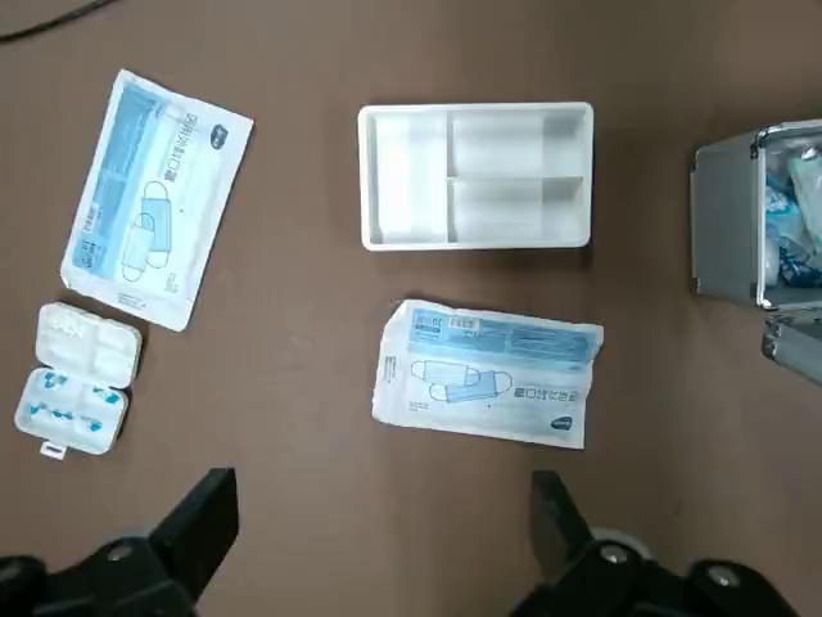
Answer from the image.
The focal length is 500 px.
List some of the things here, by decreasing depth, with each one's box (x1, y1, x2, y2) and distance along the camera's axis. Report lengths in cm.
small white pill box: [14, 303, 141, 459], 56.5 cm
white blue mask packet: [372, 300, 604, 449], 55.3 cm
white compartment tray: [358, 103, 593, 251], 53.4 cm
white blue mask packet: [60, 71, 253, 332], 53.1 cm

